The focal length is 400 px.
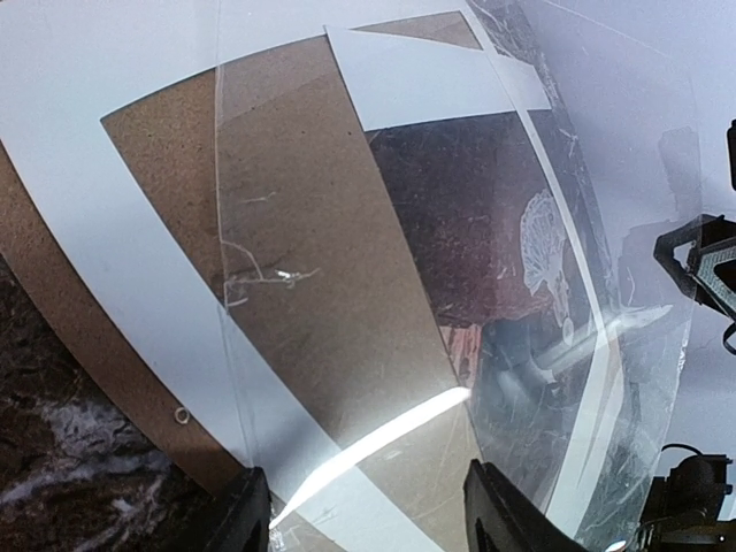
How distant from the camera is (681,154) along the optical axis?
38.2 cm

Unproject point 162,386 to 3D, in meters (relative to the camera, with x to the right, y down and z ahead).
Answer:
(-0.049, 0.027, 0.088)

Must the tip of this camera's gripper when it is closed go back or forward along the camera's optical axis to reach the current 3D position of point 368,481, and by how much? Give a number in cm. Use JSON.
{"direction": "forward", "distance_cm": 3.0}

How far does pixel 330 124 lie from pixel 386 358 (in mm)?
85

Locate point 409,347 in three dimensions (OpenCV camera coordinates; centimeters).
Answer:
(1.9, 2.6, 14.4)

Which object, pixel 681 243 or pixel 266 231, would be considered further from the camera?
pixel 681 243

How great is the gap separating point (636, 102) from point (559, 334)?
0.381 meters

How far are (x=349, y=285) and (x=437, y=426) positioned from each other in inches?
2.73

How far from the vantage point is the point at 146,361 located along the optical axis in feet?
0.281

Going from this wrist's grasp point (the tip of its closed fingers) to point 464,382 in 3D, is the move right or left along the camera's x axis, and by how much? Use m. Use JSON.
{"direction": "right", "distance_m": 0.044}

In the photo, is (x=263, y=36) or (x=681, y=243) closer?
(x=263, y=36)

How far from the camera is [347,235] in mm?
131

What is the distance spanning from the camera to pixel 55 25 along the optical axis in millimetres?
72

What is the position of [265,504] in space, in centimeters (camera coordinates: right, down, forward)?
(-2.5, 6.0, 9.1)

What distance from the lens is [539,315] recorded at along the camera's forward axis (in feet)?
0.748

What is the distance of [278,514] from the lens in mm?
100

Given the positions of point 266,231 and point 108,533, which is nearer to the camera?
point 108,533

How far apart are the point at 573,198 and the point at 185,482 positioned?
35.5cm

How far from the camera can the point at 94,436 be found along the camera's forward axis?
0.074 metres

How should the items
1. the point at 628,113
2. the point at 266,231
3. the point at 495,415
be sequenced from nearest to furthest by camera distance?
1. the point at 266,231
2. the point at 495,415
3. the point at 628,113

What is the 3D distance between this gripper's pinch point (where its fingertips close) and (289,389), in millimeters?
35

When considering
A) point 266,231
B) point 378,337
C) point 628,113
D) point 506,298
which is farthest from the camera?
point 628,113

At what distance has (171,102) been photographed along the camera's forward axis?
0.095 m

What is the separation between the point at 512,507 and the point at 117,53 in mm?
150

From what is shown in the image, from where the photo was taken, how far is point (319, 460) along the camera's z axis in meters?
0.111

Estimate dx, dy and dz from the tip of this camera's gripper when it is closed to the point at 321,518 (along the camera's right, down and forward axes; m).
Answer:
(-0.014, 0.022, 0.016)

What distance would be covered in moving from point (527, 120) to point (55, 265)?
0.307 meters
